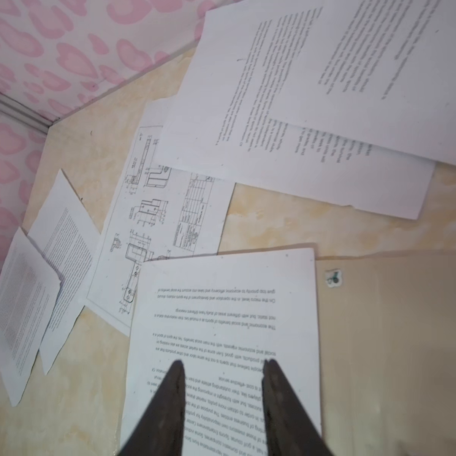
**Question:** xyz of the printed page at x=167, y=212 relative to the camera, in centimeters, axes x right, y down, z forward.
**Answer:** -6.6, -1.8, 30.9

